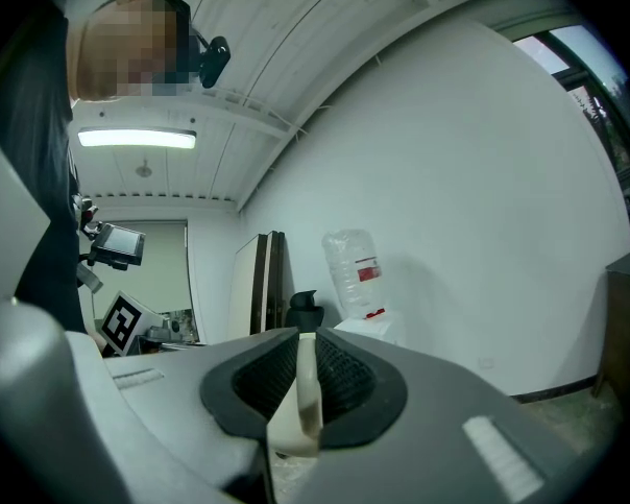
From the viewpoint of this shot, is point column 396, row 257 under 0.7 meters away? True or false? false
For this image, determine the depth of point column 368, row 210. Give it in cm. 107.5 centimeters
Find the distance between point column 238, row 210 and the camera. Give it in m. 2.676 meters
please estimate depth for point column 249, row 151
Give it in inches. 68.8 inches
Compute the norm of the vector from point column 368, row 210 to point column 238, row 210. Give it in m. 2.442 meters
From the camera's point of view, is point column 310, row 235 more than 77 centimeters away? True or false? true
